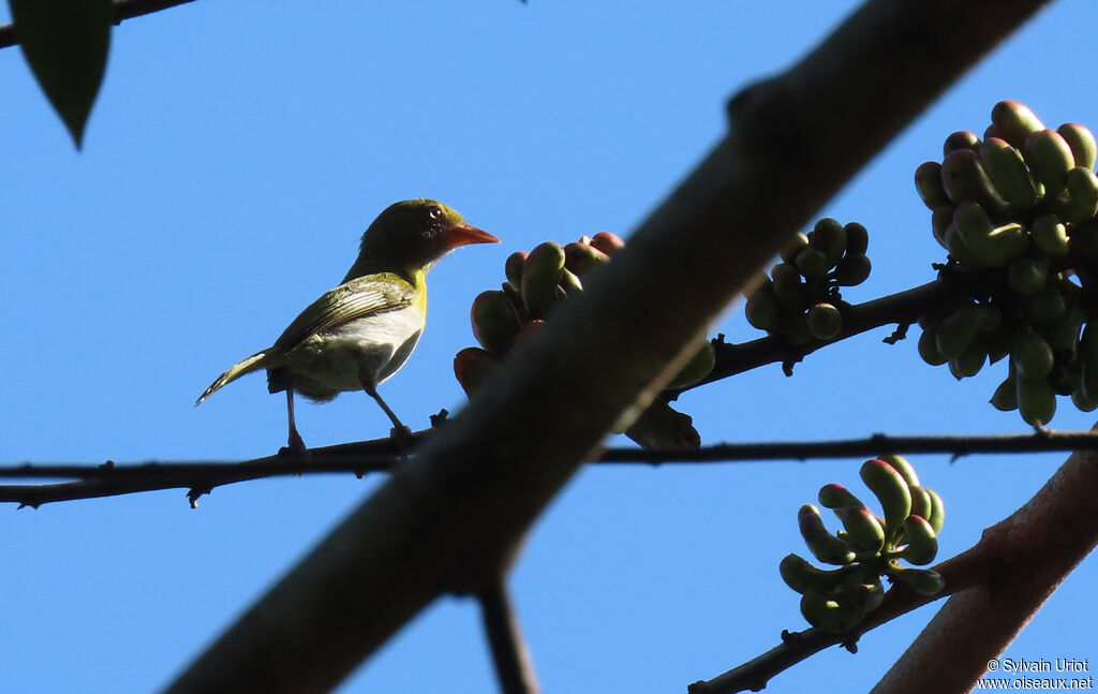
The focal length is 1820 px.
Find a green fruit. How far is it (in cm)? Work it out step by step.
Location: (811, 574)
Endpoints: (777, 569), (848, 577)
Span in pixels = √((848 - 777)² + (577 - 569)²) = 71 px
Physical span ≈ 2.5 cm
Depth = focal length × physical span / span in pixels = 1820 × 2.5 / 71 = 64.1 cm
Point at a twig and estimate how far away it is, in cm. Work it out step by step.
Location: (850, 325)
Endpoints: (664, 396), (987, 279)
Span in pixels = √((987 - 664)² + (396 - 279)²) = 344 px
Physical span ≈ 12.1 cm
Depth = focal length × physical span / span in pixels = 1820 × 12.1 / 344 = 64.0 cm
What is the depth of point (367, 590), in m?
0.41
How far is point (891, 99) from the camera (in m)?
0.41
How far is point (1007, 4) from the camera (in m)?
0.41
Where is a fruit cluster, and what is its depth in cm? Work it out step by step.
Location: (533, 311)
Endpoints: (485, 291), (699, 438)
Span in pixels = √((699 - 485)² + (438 - 291)²) = 260 px
Physical span ≈ 9.4 cm
Depth = focal length × physical span / span in pixels = 1820 × 9.4 / 260 = 65.8 cm
